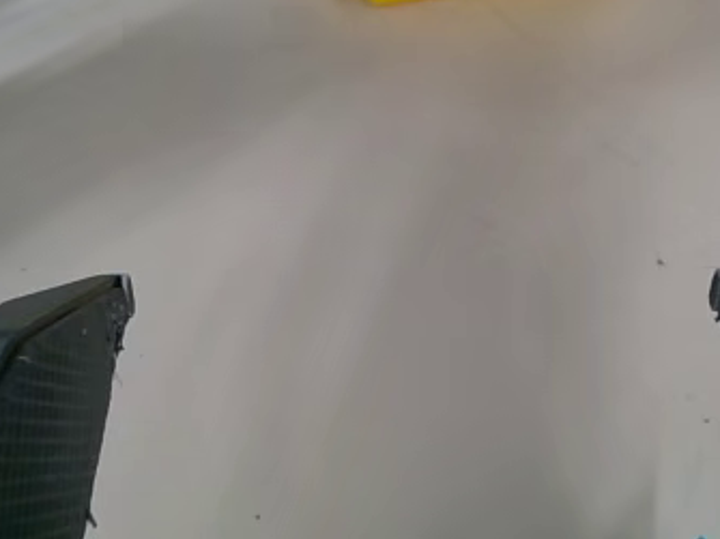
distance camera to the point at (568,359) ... 28.3 centimeters
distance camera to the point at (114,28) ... 42.0 centimeters
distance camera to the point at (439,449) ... 26.2 centimeters
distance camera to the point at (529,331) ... 29.1 centimeters
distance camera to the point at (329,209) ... 33.8 centimeters
